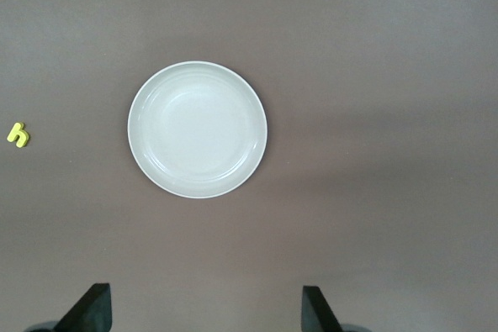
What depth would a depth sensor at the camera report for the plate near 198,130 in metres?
0.483 m
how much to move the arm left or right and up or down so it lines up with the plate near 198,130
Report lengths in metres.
0.035 m left, 0.087 m up
